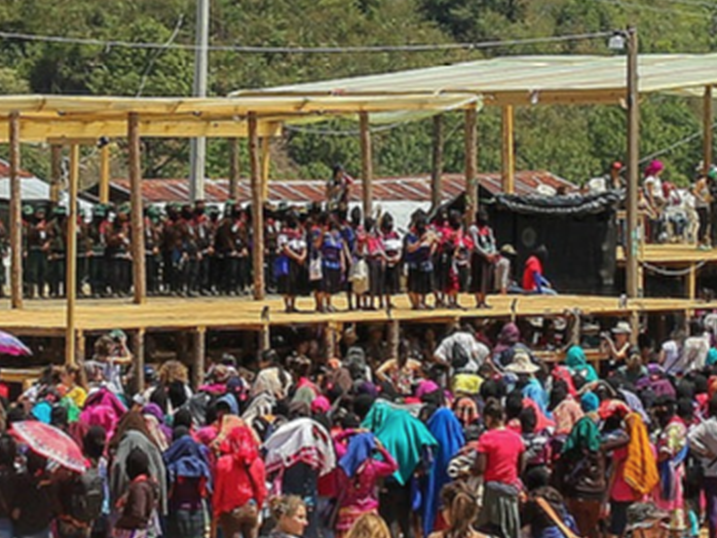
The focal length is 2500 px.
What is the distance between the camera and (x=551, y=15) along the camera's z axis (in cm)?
6980

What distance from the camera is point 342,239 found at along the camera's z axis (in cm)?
2754

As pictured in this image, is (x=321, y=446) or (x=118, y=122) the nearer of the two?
(x=321, y=446)

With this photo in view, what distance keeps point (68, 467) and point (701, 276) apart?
661 inches

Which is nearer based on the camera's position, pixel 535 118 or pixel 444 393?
pixel 444 393

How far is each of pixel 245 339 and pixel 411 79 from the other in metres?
8.35

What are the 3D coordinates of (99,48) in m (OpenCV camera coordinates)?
(-5.46, -4.67, 54.20)

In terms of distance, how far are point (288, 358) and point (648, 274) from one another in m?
6.08

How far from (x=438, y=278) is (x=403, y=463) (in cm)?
1106

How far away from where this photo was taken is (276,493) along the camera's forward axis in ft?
56.8

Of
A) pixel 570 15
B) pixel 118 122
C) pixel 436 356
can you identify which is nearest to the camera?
pixel 436 356

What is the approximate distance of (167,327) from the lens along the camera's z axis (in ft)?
82.6

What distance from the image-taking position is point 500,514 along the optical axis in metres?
14.6

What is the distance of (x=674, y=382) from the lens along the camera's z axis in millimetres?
20278

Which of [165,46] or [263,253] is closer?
[263,253]

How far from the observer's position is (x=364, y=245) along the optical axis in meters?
27.6

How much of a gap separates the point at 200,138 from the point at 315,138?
64.8 feet

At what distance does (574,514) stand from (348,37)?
147ft

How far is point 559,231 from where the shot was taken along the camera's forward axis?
2981 cm

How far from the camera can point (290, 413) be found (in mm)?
18465

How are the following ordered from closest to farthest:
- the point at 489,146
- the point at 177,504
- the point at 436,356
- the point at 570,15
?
1. the point at 177,504
2. the point at 436,356
3. the point at 489,146
4. the point at 570,15

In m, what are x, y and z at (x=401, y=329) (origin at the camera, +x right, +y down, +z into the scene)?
(0.47, 0.67, 27.66)

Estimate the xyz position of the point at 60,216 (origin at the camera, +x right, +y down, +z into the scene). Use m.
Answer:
(-3.59, -0.62, 30.86)
